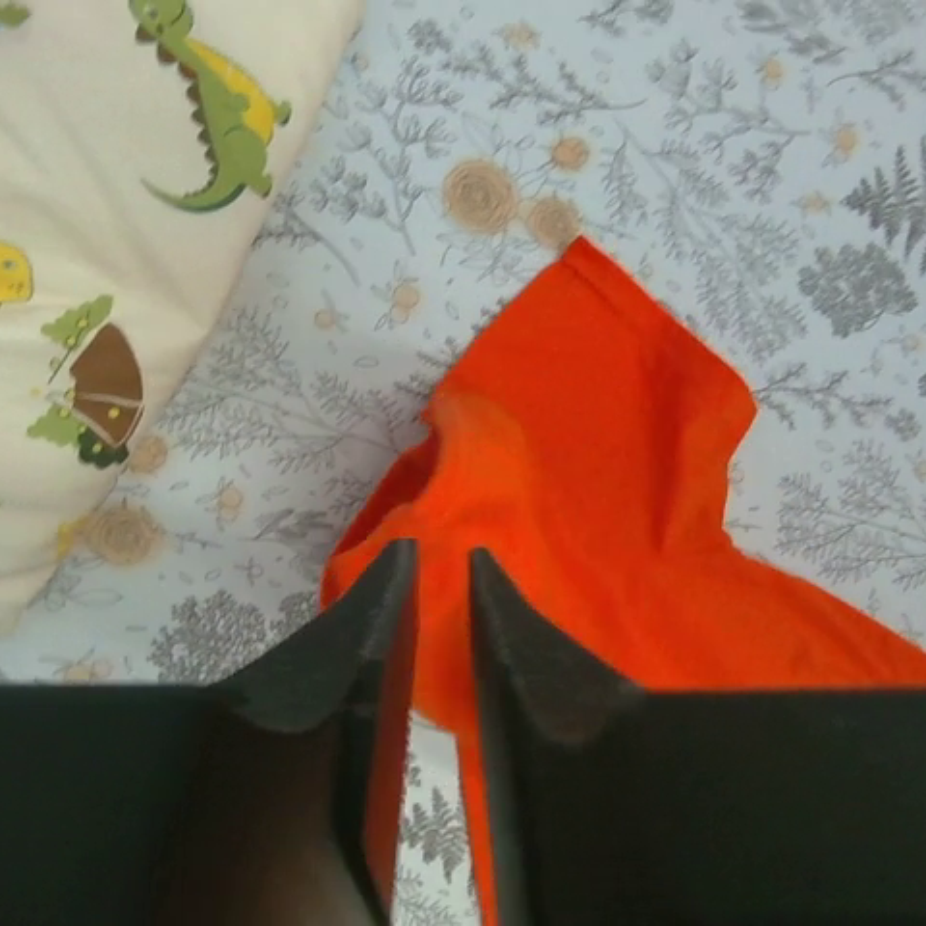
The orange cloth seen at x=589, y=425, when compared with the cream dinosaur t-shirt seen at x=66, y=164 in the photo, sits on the right.
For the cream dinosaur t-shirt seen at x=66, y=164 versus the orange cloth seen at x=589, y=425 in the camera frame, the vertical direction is up.
